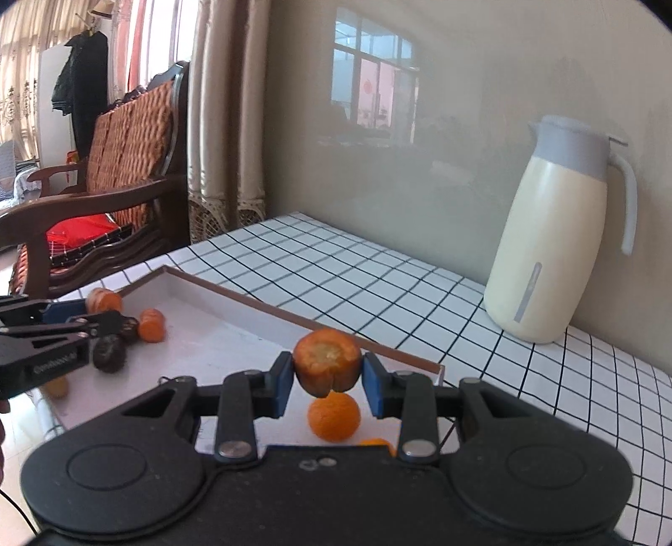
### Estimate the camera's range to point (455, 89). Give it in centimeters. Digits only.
37.7

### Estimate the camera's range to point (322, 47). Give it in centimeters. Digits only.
48.7

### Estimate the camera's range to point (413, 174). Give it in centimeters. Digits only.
48.1

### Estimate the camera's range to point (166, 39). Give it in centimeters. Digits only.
101.9

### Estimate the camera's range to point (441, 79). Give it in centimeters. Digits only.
38.3

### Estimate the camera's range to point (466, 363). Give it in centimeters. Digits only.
30.4

